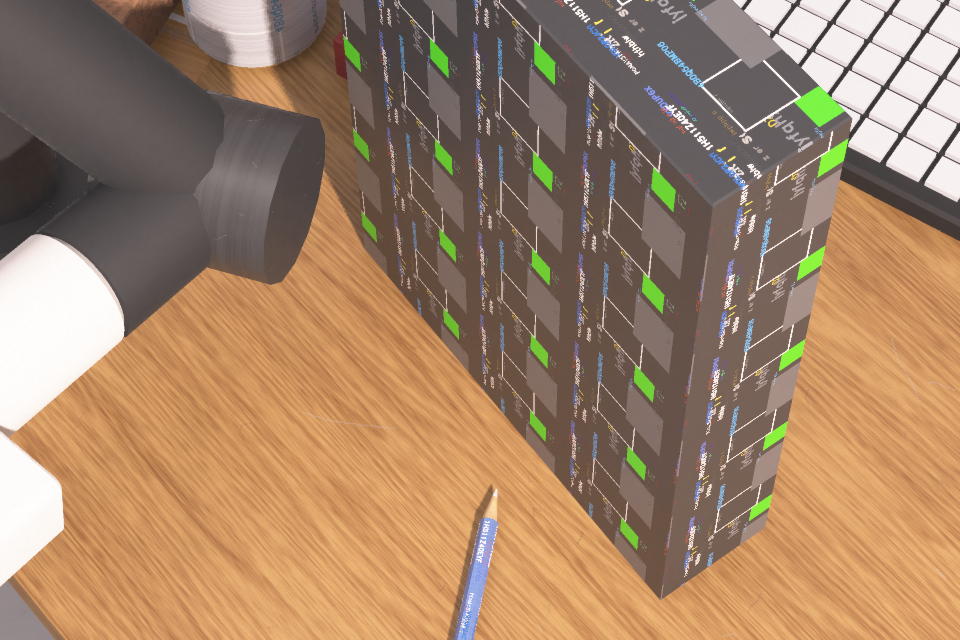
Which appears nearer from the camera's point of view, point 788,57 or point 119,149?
point 788,57

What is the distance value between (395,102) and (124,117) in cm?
10.4

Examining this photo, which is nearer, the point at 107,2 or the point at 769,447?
the point at 769,447

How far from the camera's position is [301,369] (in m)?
0.975

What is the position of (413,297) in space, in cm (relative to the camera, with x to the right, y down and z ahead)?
(-2.9, -1.0, 98.2)

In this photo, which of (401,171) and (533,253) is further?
(401,171)

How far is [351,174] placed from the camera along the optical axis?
1027 millimetres

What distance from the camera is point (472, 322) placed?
0.931 m

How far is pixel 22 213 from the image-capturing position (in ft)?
3.187

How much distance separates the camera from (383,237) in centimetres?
97.2

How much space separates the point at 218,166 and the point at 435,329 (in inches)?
6.06

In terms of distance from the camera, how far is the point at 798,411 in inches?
37.86

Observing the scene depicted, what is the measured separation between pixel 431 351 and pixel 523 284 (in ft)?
0.438

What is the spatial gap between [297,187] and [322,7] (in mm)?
189

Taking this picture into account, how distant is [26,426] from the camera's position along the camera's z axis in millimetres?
963

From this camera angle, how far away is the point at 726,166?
682 mm

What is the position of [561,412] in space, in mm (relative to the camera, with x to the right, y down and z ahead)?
(32, 36, 896)
